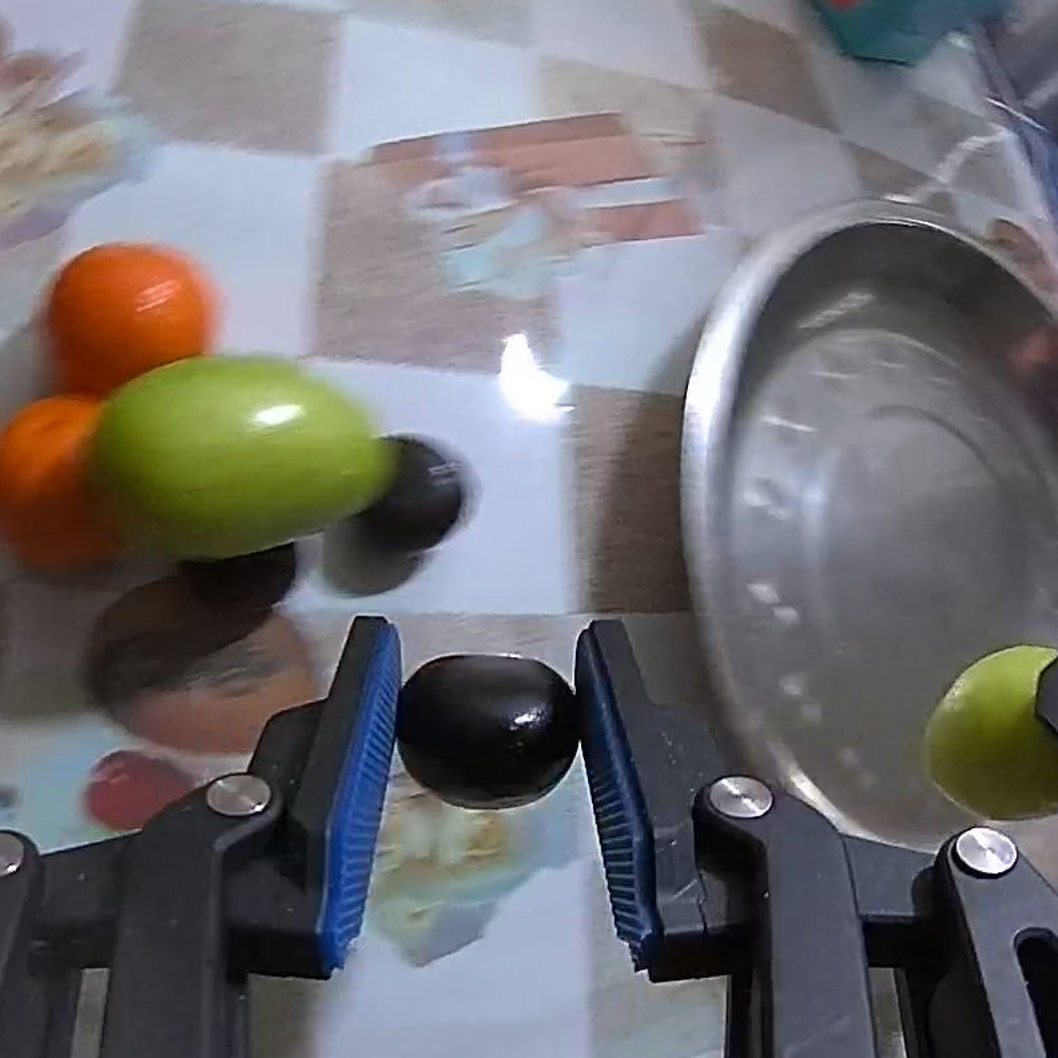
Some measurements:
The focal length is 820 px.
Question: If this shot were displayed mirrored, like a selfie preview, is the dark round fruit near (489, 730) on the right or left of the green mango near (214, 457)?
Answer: left

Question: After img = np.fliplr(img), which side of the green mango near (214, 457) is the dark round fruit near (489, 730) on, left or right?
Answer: left

